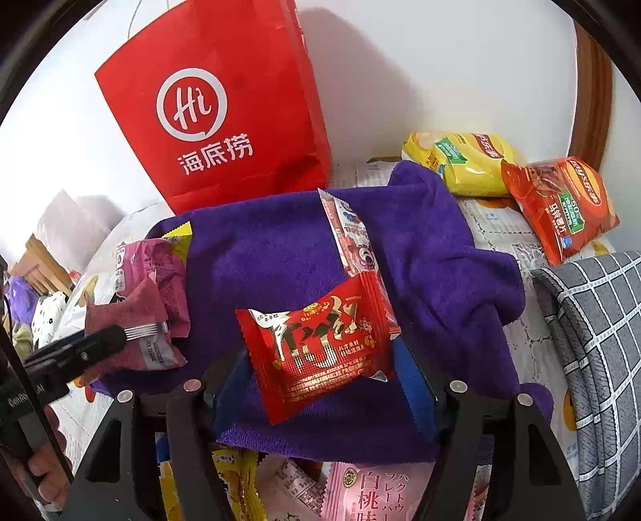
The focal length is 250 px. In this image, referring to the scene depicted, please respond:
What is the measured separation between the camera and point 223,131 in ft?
0.67

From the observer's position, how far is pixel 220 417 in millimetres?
64

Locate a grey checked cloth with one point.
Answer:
(593, 320)

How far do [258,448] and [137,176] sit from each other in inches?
20.38

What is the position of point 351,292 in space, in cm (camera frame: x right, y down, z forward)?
(1.1, 0.9, 10.7)

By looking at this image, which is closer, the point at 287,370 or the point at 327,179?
the point at 287,370

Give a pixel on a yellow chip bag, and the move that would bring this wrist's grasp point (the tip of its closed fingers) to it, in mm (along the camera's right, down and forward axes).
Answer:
(464, 160), offset (146, -156, 82)

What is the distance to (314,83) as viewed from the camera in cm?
24.0

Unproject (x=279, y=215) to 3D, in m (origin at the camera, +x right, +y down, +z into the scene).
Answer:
(-0.045, -0.056, 0.236)

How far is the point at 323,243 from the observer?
21.6cm

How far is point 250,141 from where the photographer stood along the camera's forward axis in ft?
0.71

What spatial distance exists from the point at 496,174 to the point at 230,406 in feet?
1.01

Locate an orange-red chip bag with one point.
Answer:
[561,204]

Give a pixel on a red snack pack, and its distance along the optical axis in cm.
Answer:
(320, 344), 9.9 cm

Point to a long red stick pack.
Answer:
[352,241]

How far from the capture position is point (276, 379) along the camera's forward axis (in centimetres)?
9.7

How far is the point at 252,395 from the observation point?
0.458 ft

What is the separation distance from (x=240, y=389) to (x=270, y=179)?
231 millimetres

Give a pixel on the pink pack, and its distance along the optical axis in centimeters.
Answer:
(139, 310), 14.7 centimeters

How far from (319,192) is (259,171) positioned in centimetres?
9.9

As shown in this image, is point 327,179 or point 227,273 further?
point 327,179

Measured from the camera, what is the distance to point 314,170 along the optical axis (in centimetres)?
25.3

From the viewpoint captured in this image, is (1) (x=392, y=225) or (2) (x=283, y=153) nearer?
(1) (x=392, y=225)
